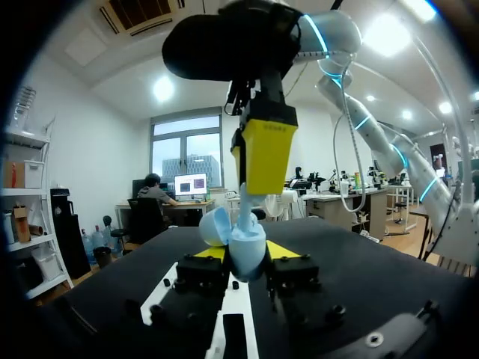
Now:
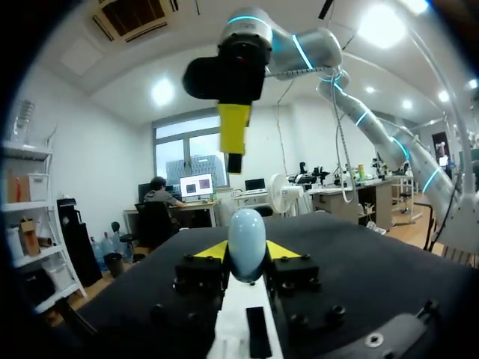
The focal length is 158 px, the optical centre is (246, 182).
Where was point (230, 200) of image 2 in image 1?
[223, 201]
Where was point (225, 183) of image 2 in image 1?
[220, 184]
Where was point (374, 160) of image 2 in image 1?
[371, 168]
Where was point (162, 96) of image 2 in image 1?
[162, 93]
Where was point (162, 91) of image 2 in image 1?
[163, 88]
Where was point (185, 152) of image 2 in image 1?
[182, 150]
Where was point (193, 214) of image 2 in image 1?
[185, 213]
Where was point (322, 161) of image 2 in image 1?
[318, 168]
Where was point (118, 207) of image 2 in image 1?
[111, 201]
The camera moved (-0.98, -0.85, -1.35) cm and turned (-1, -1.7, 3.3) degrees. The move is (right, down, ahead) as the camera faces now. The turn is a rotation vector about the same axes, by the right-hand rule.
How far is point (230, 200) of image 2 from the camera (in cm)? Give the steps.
In image 1: (223, 201)
Lens distortion: small
With the camera's turn undone = (223, 201) rotated by (1, 1.7, -3.3) degrees = (229, 199)
Parallax in x = 229 - 230 = -1 px, too small to triangulate
Estimated depth: about 272.1 cm
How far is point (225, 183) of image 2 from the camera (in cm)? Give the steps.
In image 1: (220, 184)
Lens distortion: small
With the camera's turn undone = (220, 184) rotated by (1, 1.7, -3.3) degrees = (225, 183)
Parallax in x = 225 - 225 = 0 px, too small to triangulate
Estimated depth: about 296.3 cm
